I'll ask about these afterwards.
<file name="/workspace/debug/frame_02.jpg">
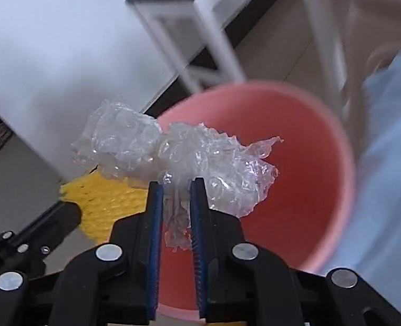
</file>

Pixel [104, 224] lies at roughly 8.1 inches from the camera.
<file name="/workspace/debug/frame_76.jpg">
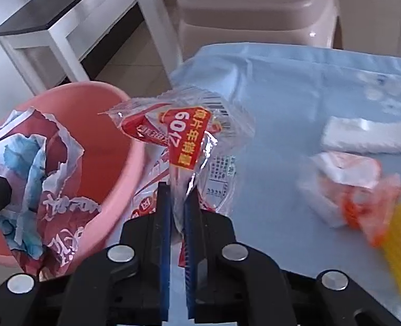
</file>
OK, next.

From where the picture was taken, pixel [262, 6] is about 18.2 inches away.
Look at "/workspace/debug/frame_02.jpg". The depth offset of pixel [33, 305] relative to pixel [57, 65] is -30.2 inches.
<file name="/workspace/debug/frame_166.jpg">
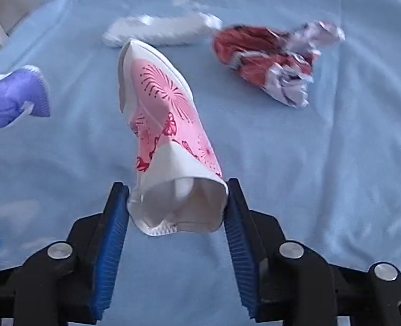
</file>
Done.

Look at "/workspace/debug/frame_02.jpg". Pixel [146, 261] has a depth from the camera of 3.5 inches.
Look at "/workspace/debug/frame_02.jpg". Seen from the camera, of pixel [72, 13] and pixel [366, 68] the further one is pixel [72, 13].
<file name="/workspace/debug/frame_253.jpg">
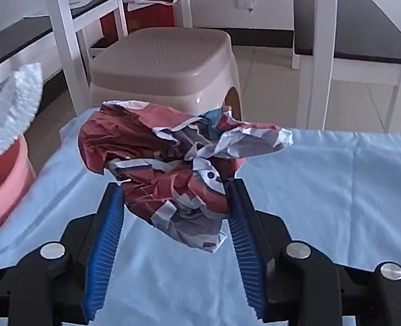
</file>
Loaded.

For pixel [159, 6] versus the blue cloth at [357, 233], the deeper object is pixel [159, 6].
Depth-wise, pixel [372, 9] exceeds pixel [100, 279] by 31.3 inches.
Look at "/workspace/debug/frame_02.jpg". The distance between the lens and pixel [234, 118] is 13.4 inches.
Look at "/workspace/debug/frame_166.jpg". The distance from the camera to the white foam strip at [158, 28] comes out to 9.8 inches.
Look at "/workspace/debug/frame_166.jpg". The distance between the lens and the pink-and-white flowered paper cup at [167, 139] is 4.4 inches.
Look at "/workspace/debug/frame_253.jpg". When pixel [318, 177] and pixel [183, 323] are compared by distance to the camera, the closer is pixel [183, 323].
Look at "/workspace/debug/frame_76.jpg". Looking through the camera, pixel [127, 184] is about 10.0 inches away.
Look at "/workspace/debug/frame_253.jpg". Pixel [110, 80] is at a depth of 24.4 inches.
